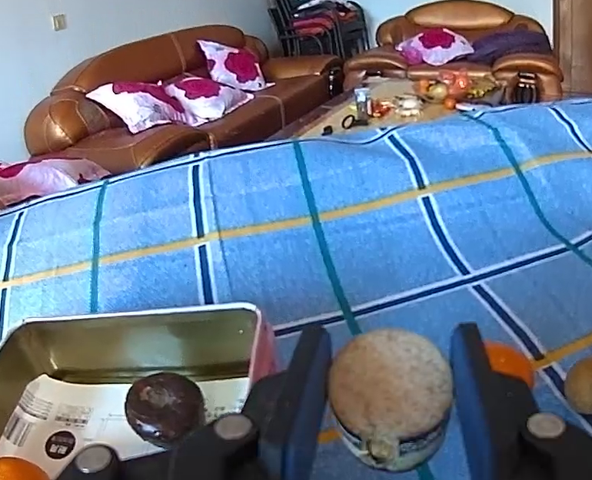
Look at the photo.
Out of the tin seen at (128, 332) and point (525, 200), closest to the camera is the tin seen at (128, 332).
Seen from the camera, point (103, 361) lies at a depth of 0.240 meters.
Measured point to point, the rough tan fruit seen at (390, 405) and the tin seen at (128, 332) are 0.160 meters apart.
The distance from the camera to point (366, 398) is 0.109 meters.
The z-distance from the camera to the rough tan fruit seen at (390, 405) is 0.106 meters.
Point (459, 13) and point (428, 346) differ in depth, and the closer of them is point (428, 346).
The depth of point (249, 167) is 0.343 meters.
